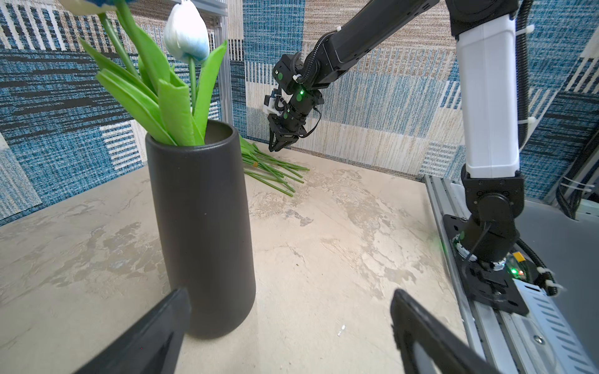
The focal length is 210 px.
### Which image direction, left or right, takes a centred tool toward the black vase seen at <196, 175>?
Left.

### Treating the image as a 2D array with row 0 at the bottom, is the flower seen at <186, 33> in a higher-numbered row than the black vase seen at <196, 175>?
Yes.

